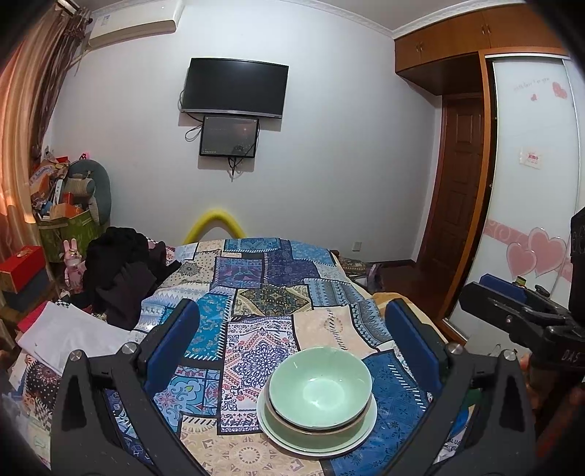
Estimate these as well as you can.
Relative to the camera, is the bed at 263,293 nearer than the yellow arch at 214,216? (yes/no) yes
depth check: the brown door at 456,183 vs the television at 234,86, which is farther the brown door
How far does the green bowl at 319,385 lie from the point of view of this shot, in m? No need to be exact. approximately 0.3 m
